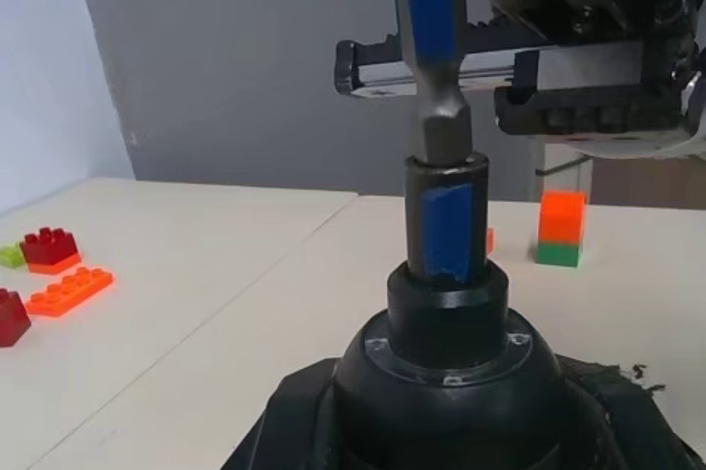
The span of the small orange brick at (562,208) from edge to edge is 3.2 cm.
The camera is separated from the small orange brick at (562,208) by 45.9 cm.
